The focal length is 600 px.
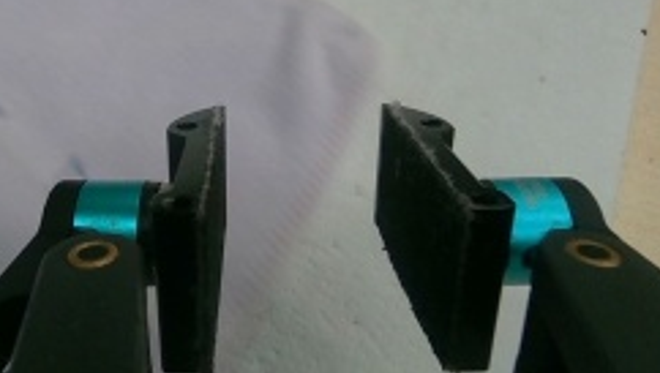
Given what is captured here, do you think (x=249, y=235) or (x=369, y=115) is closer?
(x=249, y=235)

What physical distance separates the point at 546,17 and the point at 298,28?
0.287 feet

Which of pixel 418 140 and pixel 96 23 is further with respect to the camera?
pixel 96 23

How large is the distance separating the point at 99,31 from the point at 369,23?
8.6cm

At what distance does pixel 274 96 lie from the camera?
17.1 cm

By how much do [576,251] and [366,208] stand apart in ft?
0.284

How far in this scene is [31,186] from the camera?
0.142 meters

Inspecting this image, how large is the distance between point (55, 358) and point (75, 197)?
30mm

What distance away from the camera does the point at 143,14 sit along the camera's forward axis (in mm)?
176

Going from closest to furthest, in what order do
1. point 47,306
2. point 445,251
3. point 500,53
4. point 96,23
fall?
1. point 47,306
2. point 445,251
3. point 96,23
4. point 500,53

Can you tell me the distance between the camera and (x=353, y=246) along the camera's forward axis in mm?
154

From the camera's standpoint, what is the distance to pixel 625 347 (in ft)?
0.201

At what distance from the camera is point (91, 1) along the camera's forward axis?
0.571 feet

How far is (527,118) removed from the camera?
7.36 inches

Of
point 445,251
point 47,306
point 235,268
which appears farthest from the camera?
point 235,268

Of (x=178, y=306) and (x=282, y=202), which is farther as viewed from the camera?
(x=282, y=202)

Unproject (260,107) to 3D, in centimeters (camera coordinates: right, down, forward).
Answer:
(-2.0, -2.3, 16.8)

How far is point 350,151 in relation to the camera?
16.8 centimetres

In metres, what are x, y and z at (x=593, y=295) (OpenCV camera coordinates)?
(0.027, 0.011, 0.068)

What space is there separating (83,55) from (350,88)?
80 mm

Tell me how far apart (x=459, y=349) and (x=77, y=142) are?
0.113m

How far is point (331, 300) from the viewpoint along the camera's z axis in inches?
5.75

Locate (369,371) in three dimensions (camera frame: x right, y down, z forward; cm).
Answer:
(0.8, 4.1, 14.0)
